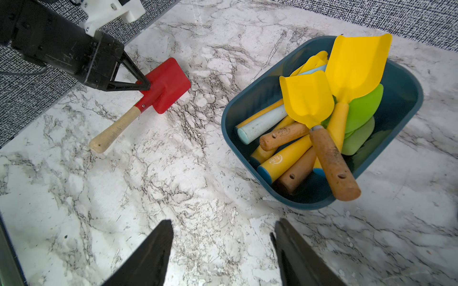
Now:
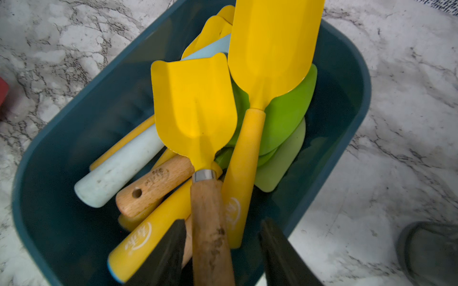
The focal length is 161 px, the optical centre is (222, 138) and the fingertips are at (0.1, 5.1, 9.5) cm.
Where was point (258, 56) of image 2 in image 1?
[344, 76]
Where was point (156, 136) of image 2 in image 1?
[280, 112]
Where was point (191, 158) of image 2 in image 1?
[305, 123]
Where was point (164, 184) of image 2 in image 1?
[287, 135]
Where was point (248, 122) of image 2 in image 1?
[338, 109]
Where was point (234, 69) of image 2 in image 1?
[329, 80]
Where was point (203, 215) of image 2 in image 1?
[325, 141]
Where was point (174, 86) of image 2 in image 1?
[291, 87]
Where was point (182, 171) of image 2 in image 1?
[297, 131]
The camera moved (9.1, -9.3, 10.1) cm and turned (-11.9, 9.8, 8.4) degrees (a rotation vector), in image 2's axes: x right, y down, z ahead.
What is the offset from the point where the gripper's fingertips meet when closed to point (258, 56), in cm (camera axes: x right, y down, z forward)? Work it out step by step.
Same point in image 1: (344, 76)
Lens distortion: small
Corrected for the turn = (344, 76) rotated by (11.9, -9.8, -8.4) degrees = (304, 27)
Disparity in x = 304 - 258 = 46 px
Pixels from centre = 304 - 222 = 82 px
Depth = (focal length × move right - pixels from centre × move ahead) / disparity = (161 × 9.1 - 82 × 10.1) / 46 = (1465.1 - 828.2) / 46 = 636.9 / 46 = 13.8 cm
Right of the camera ≈ 3.1 cm
Down from the camera ≈ -6.6 cm
Offset = (right, down, depth) - fingertips = (3.1, -6.6, 13.8) - (0.1, 5.1, 9.5) = (3.0, -11.7, 4.3) cm
Between the fingers? no
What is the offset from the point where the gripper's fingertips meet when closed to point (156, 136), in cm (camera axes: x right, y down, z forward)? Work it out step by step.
Same point in image 1: (280, 112)
Lens distortion: small
Corrected for the turn = (280, 112) rotated by (11.9, -9.8, -8.4) degrees = (246, 71)
Disparity in x = 246 - 156 = 90 px
Pixels from centre = 246 - 222 = 24 px
Depth = (focal length × move right - pixels from centre × move ahead) / disparity = (161 × 9.1 - 24 × 10.1) / 90 = (1465.1 - 242.4) / 90 = 1222.7 / 90 = 13.6 cm
Right of the camera = (x - centre x) × depth / focal length = (156 - 222) × 13.6 / 161 = -5.6 cm
Down from the camera = (y - centre y) × depth / focal length = (136 - 138) × 13.6 / 161 = -0.2 cm
Offset = (right, down, depth) - fingertips = (-5.6, -0.2, 13.6) - (0.1, 5.1, 9.5) = (-5.7, -5.3, 4.1) cm
Between the fingers? no
